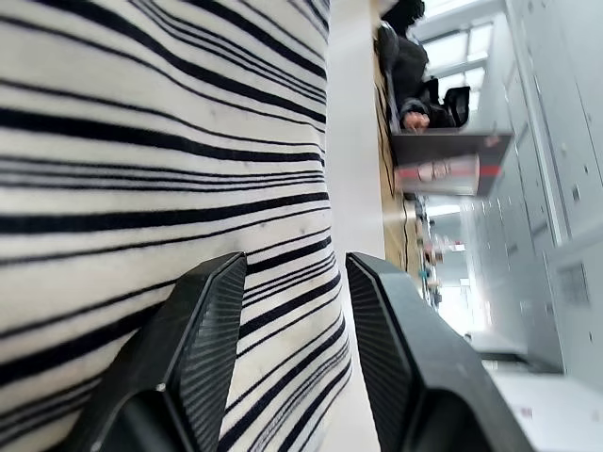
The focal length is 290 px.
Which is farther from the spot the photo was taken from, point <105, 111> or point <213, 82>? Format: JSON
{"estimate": "point <213, 82>"}
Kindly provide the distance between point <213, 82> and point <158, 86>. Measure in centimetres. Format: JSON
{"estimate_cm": 2.9}
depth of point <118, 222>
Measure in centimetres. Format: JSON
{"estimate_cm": 7.6}
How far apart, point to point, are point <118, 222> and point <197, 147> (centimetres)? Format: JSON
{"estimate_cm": 3.8}
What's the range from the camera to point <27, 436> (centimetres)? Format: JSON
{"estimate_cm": 5.7}
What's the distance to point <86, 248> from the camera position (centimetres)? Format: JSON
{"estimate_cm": 7.0}
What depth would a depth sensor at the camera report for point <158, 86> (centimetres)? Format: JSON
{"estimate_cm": 8.7}
